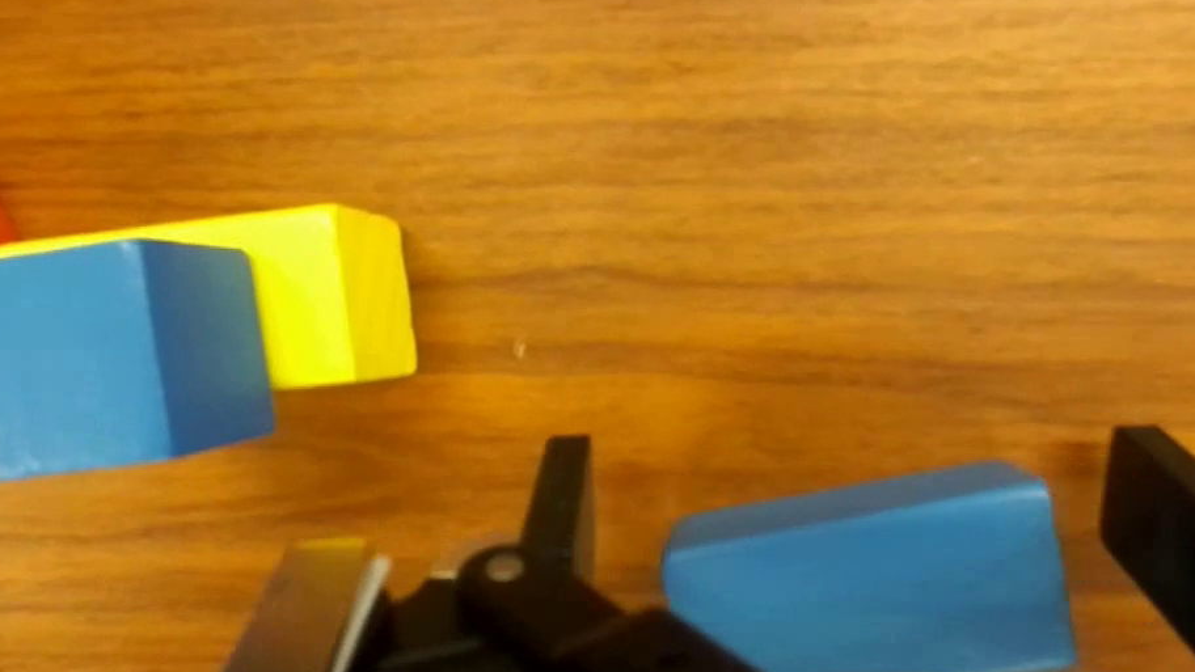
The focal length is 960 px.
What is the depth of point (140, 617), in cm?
19.3
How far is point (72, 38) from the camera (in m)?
0.190
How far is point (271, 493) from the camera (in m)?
0.189
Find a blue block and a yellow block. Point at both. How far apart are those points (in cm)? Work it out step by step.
Blue block: at (106, 349), depth ≈ 12.8 cm
Yellow block: at (328, 263), depth ≈ 15.4 cm
Offset across the image ≈ 2.4 cm
Depth offset = 15.4 - 12.8 = 2.6 cm
Distance = √(offset across the image² + depth offset²) = √(2.4² + 2.6²) = 3.5 cm
